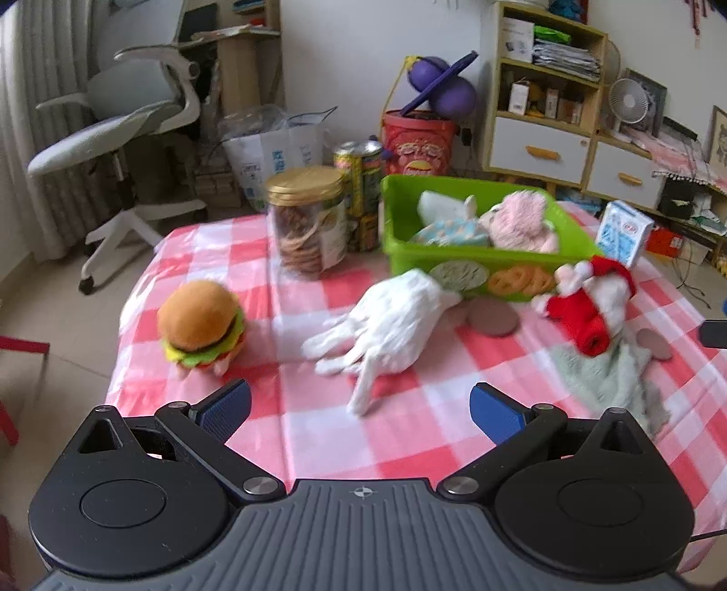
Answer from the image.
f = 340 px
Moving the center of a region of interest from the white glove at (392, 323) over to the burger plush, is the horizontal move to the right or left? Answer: Left.
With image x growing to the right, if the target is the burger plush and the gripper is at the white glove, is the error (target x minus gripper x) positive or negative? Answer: Negative.
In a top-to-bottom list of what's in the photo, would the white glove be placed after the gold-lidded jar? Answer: Yes.
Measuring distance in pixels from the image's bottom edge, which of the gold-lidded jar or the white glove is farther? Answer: The gold-lidded jar.
